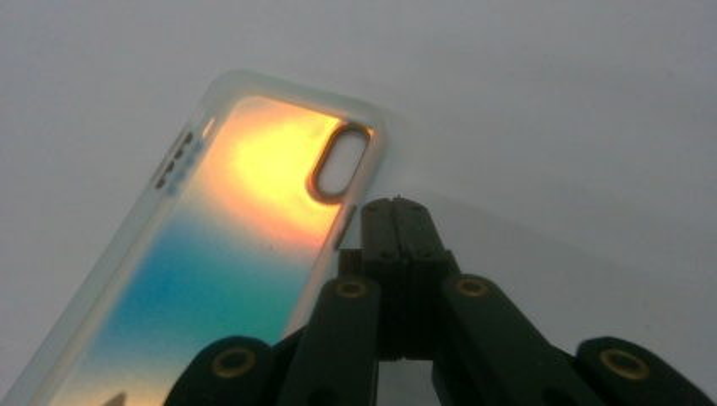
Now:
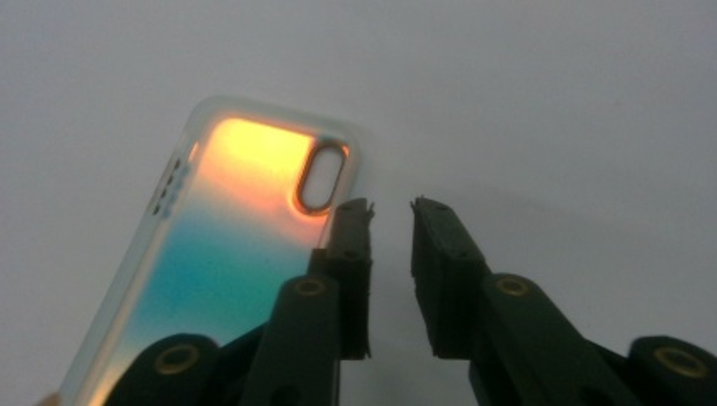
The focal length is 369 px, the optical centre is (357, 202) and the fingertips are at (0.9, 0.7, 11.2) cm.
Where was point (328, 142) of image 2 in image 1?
[352, 125]
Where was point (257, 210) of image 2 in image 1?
[268, 195]
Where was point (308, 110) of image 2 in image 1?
[331, 91]
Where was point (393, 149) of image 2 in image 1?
[421, 133]
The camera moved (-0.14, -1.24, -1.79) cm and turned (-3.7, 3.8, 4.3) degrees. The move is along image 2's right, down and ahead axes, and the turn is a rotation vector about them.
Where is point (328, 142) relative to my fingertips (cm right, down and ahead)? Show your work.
Same point in image 1: (352, 125)
Lens distortion: small
Corrected for the turn = (352, 125) rotated by (3.7, -3.8, -4.3) degrees = (320, 101)
Disparity in y = 101 - 142 = -41 px
Pixels from centre = 101 - 202 = -101 px
Depth = (focal length * move down - pixels from centre * move ahead) / disparity = (369 * (-1.24) - (-101) * (-1.79)) / (-41) = (-457.56 - 180.79) / (-41) = -638.35 / (-41) = 15.6 cm
Right of the camera = (x - centre x) * depth / focal length = (328 - 357) * 15.6 / 369 = -1.2 cm
Down from the camera = (y - centre y) * depth / focal length = (142 - 202) * 15.6 / 369 = -2.5 cm
From the fingertips = (right, down, depth) - fingertips = (-1.2, -2.5, 15.6) - (0.9, 0.7, 11.2) = (-2.1, -3.2, 4.4) cm
Between the fingers? no
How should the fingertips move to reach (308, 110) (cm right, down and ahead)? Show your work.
Same point in image 1: (331, 91)
Lens distortion: small
Corrected for the turn = (331, 91) rotated by (3.7, -3.8, -4.3) degrees = (296, 67)
Disparity in y = 67 - 110 = -43 px
Pixels from centre = 67 - 202 = -135 px
Depth = (focal length * move down - pixels from centre * move ahead) / disparity = (369 * (-1.24) - (-135) * (-1.79)) / (-43) = (-457.56 - 241.65) / (-43) = -699.21 / (-43) = 16.3 cm
Right of the camera = (x - centre x) * depth / focal length = (308 - 357) * 16.3 / 369 = -2.2 cm
Down from the camera = (y - centre y) * depth / focal length = (110 - 202) * 16.3 / 369 = -4.1 cm
From the fingertips = (right, down, depth) - fingertips = (-2.2, -4.1, 16.3) - (0.9, 0.7, 11.2) = (-3.1, -4.8, 5.1) cm
Between the fingers? no
